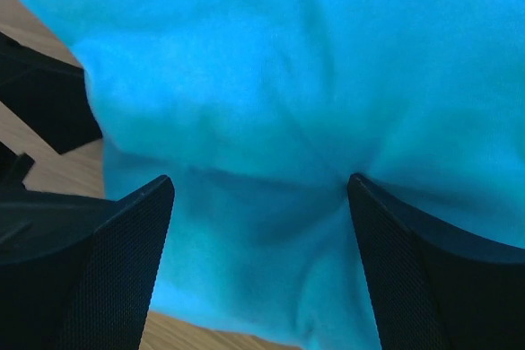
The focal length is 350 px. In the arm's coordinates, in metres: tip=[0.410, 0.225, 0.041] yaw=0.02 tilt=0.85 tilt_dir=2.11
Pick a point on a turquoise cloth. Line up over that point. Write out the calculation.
Turquoise cloth: pixel (267, 58)
Going straight down, the gripper lands at: (263, 181)
Gap right in the picture ~ 0.005 m
Gap up in the picture ~ 0.052 m
Picture right, in the arm's axes = (cos(yaw), sin(yaw)) = (cos(0.02), sin(0.02)) = (1.000, 0.020)
Picture up, in the arm's axes = (-sin(yaw), cos(yaw)) = (-0.020, 1.000)
Move = gap right * picture right + gap up * picture up = 0.005 * (1.000, 0.020) + 0.052 * (-0.020, 1.000) = (0.004, 0.052) m
Target = tip + move = (0.410, 0.225) + (0.004, 0.052) = (0.414, 0.277) m
Distance to move = sqrt(0.004**2 + 0.052**2) = 0.052 m
Lined up already (within 0.02 m)? 0.052 >= 0.02, so no
